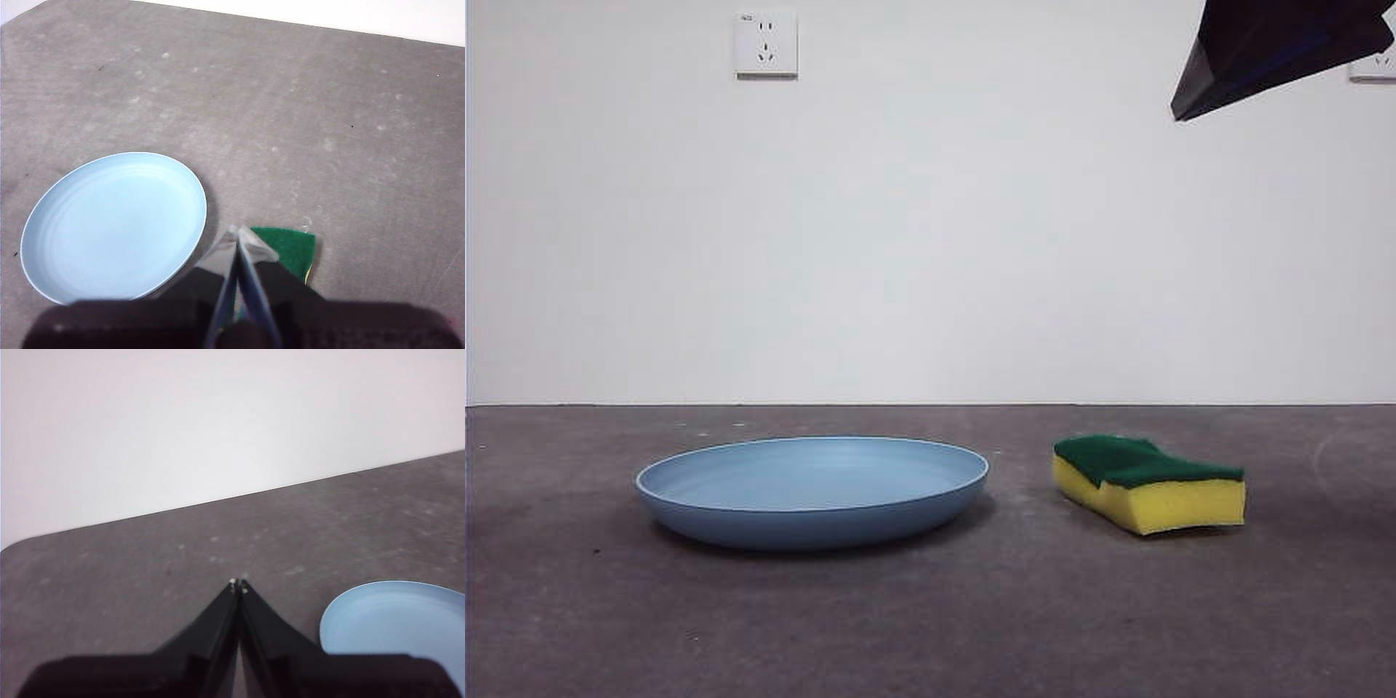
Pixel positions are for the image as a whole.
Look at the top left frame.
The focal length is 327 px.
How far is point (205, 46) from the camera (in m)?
0.632
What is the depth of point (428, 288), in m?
0.320
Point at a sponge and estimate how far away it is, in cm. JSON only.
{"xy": [290, 249], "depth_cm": 31.7}
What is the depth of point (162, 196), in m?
0.396
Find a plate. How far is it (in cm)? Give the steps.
Location: (113, 226)
Endpoints: (22, 234), (205, 219)
Apparent span = √((205 − 22)² + (234 − 219)²) = 184 px
True span ≈ 19.3 cm
Depth = focal length × true span ÷ apparent span = 327 × 19.3 ÷ 184 = 34.3 cm
